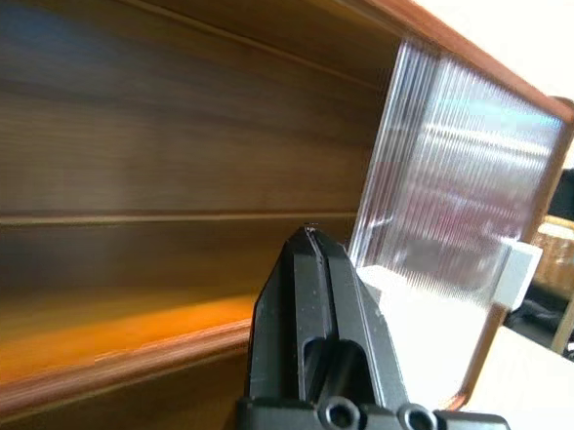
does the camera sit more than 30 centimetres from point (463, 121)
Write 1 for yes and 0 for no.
0
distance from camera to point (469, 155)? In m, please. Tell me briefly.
The camera is separated from point (469, 155) by 0.200 metres.
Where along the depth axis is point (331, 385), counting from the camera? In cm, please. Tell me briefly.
Point (331, 385) has a depth from the camera of 7.3 centimetres.
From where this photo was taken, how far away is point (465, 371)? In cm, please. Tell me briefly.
The z-distance from the camera to point (465, 371) is 32.5 centimetres.
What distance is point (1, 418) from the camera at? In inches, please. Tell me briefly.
Point (1, 418) appears at a camera distance of 4.7 inches.
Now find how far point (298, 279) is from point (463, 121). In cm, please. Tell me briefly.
The distance separating point (463, 121) and point (298, 279) is roughly 15.0 centimetres.
